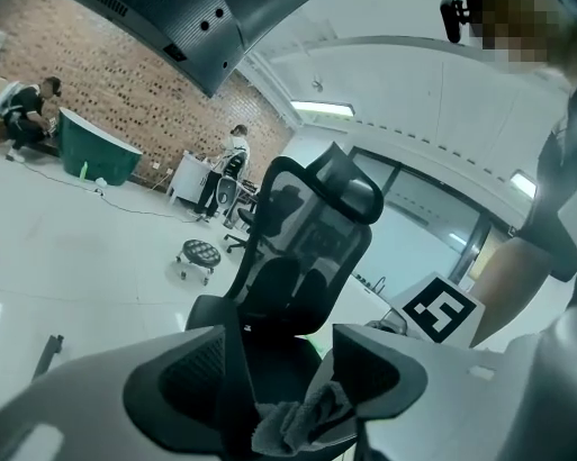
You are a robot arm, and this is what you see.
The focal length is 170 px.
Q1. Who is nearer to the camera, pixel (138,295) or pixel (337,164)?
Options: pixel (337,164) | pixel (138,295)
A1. pixel (337,164)

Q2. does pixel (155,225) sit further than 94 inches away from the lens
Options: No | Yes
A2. No

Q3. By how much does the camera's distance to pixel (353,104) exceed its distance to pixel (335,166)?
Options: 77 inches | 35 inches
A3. 77 inches

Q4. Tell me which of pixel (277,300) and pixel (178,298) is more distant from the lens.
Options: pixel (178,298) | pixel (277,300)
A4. pixel (178,298)

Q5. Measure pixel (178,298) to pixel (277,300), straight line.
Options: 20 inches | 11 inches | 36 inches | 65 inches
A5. 36 inches

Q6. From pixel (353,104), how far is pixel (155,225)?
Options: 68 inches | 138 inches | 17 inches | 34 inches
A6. 138 inches

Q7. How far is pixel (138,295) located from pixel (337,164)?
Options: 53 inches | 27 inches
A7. 53 inches

